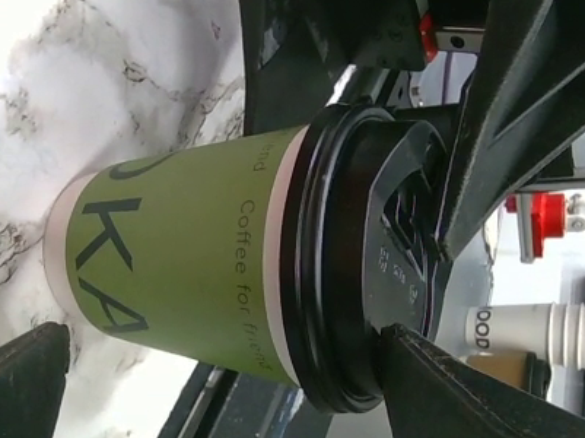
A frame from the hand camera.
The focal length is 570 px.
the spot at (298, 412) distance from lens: 359 mm.
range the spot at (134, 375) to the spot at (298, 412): 157 mm.
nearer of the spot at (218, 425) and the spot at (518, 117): The spot at (518, 117).
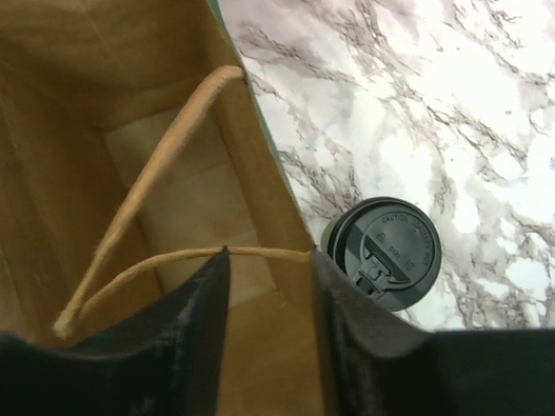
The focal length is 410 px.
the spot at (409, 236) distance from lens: 313 mm.
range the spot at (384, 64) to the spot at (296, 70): 95 mm.
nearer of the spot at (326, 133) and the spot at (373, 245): The spot at (373, 245).
